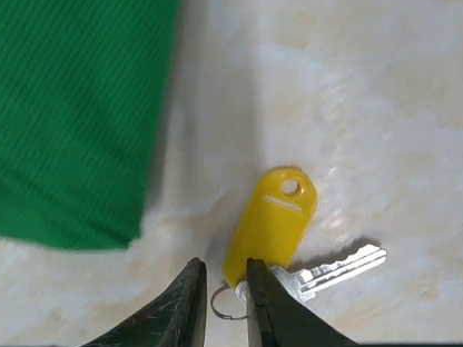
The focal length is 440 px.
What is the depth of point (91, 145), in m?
0.115
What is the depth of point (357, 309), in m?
0.162
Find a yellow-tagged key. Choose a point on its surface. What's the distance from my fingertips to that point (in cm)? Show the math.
Where the fingertips would meet: pixel (228, 265), depth ≈ 14.9 cm
Yellow-tagged key: pixel (279, 210), depth ≈ 14.4 cm
Forward = object depth - fingertip depth = 14.4 - 14.9 = -0.5 cm
Right of the fingertips ≈ 1.7 cm
Down from the fingertips ≈ -1.9 cm
Total distance = √(forward² + right² + down²) = √((-0.5)² + 1.7² + (-1.9)²) = 2.6 cm
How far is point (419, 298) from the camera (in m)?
0.161
